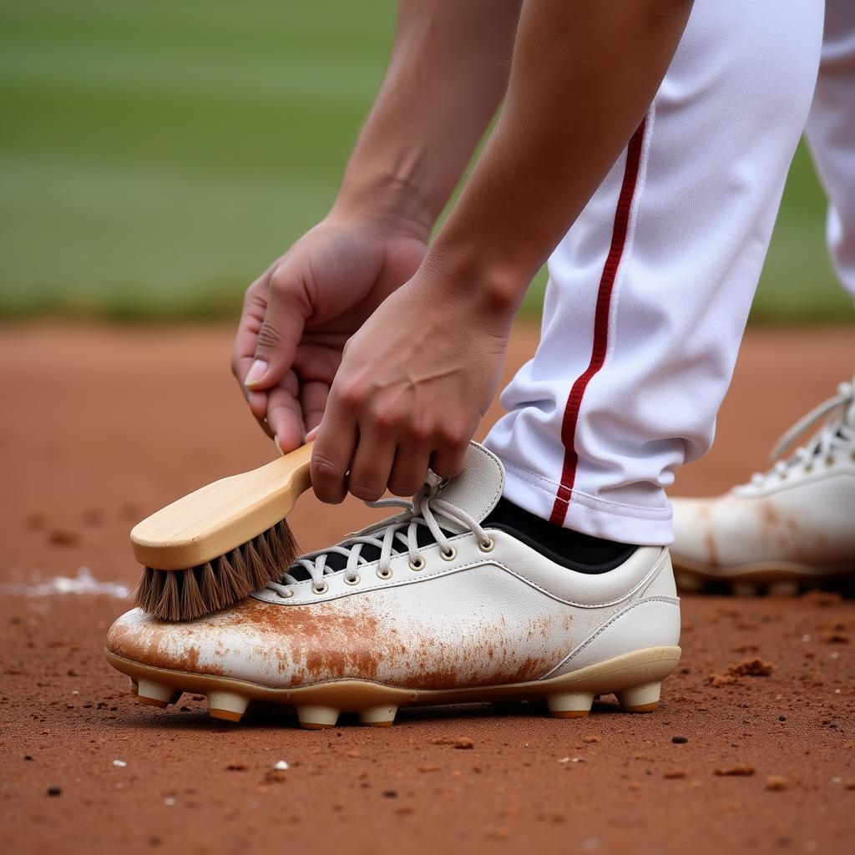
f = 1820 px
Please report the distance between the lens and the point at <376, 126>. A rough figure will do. Around 111 cm
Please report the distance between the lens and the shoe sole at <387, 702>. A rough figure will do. Around 93 cm
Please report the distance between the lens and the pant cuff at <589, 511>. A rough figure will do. Around 94 cm
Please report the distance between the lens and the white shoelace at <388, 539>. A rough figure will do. Around 96 cm
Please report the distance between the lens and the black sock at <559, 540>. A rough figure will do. Around 95 cm
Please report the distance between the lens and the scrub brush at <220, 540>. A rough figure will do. Around 91 cm
